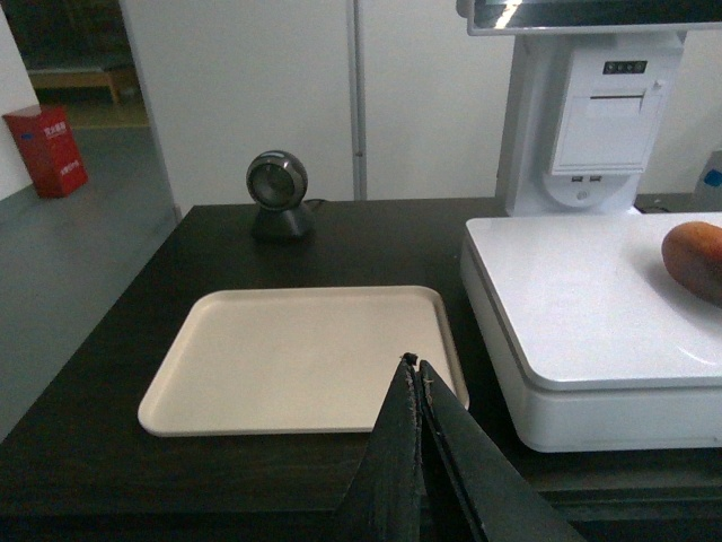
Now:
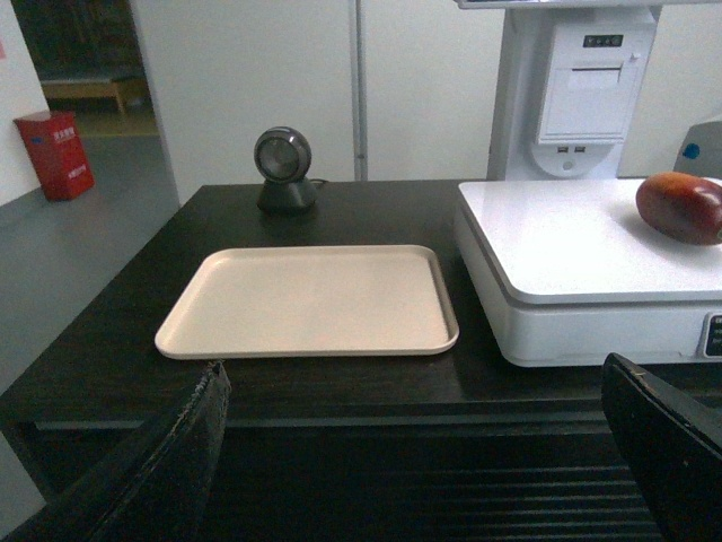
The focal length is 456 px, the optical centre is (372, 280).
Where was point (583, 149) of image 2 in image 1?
[599, 178]
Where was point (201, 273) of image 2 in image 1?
[189, 323]
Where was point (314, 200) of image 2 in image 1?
[310, 227]
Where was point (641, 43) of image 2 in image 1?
[666, 69]
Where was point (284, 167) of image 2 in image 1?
[279, 194]
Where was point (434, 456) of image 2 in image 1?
out of view
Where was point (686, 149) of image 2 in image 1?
[707, 175]
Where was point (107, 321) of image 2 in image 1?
[88, 383]
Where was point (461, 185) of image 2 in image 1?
[469, 222]
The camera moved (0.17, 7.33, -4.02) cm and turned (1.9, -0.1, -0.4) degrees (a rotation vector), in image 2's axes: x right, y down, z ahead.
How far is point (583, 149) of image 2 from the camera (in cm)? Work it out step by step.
Same point in image 1: (599, 178)
Lens distortion: small
Without the rotation = (599, 178) rotated by (-1.9, 0.1, 0.4) degrees = (599, 195)
Shift in y = 195 - 149 = 46 px
Pixels from centre = 195 - 280 = -85 px
Depth = (focal length * move down - pixels from centre * move ahead) / shift = (456 * 7.33 - (-85) * (-4.02)) / 46 = (3342.48 - 341.7) / 46 = 3000.78 / 46 = 65.2 cm
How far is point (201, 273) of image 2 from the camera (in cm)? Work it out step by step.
Same point in image 1: (189, 323)
Lens distortion: small
Without the rotation = (189, 323) rotated by (-1.9, 0.1, 0.4) degrees = (189, 337)
Shift in y = 337 - 273 = 64 px
Pixels from centre = 337 - 280 = 57 px
Depth = (focal length * move down - pixels from centre * move ahead) / shift = (456 * 7.33 - 57 * (-4.02)) / 64 = (3342.48 - (-229.14)) / 64 = 3571.62 / 64 = 55.8 cm
